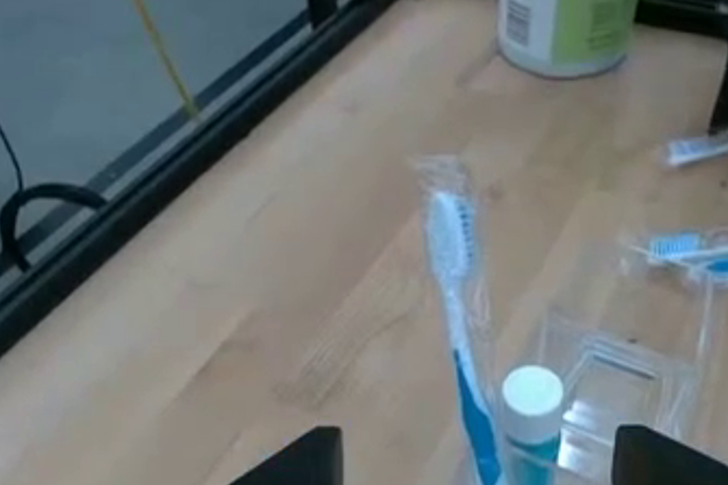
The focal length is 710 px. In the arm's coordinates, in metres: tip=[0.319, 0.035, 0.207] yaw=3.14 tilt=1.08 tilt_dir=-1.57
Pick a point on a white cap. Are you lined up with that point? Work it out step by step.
White cap: pixel (533, 394)
Spot straight below the gripper: below the picture
Offset right in the picture ≈ 0.033 m
Offset up in the picture ≈ 0.095 m
Picture right, in the arm's axes = (cos(yaw), sin(yaw)) = (cos(3.14), sin(3.14)) = (-1.000, 0.002)
Picture up, in the arm's axes = (-sin(yaw), cos(yaw)) = (-0.002, -1.000)
Move = offset right * picture right + offset up * picture up = 0.033 * (-1.000, 0.002) + 0.095 * (-0.002, -1.000) = (-0.033, -0.095) m
Goal = tip + move = (0.319, 0.035) + (-0.033, -0.095) = (0.286, -0.060) m
Length of the move = sqrt((-0.033)^2 + (-0.095)^2) = 0.101 m
Lined up (within 0.02 m)? 0.101 >= 0.02, so no
